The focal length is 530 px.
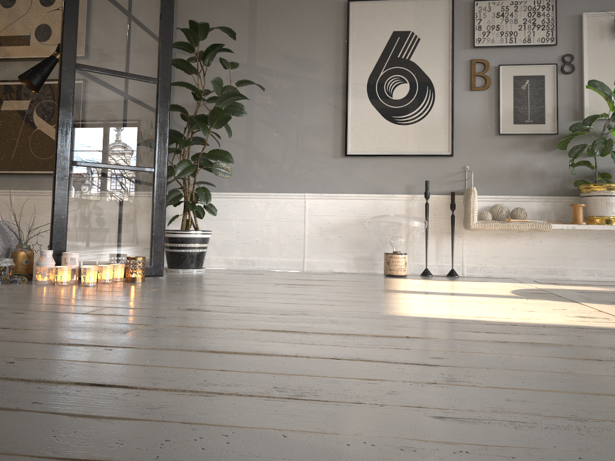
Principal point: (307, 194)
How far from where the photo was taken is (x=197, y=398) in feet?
3.21

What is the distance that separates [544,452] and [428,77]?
356 centimetres

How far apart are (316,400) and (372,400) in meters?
0.10

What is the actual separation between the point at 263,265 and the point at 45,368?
9.81 feet

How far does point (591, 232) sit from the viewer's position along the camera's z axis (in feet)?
12.5

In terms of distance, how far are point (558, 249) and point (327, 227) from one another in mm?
1679

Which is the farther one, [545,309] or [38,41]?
[38,41]

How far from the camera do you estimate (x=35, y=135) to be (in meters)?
4.47

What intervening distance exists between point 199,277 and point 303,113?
5.08 ft

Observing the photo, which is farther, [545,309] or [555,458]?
[545,309]

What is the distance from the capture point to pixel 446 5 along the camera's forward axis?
405cm

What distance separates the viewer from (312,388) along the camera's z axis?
3.45 ft

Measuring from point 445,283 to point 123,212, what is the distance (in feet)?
6.56

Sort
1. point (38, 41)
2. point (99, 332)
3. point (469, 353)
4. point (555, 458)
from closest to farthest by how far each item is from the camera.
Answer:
point (555, 458), point (469, 353), point (99, 332), point (38, 41)

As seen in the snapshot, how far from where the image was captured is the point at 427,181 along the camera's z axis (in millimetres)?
3864

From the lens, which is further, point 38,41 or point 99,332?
point 38,41

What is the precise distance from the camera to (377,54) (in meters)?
4.10

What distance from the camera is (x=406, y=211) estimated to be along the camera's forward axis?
401 centimetres

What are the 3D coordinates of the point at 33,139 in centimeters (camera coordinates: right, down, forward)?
(-230, -46, 447)

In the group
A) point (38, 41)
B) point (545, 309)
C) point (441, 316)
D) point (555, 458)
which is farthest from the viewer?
point (38, 41)

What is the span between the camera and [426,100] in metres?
4.02

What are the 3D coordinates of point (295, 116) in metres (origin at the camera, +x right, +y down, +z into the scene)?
(-0.10, -0.61, 4.18)

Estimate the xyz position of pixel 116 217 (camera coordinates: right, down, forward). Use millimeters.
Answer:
(-1119, 137, 3109)
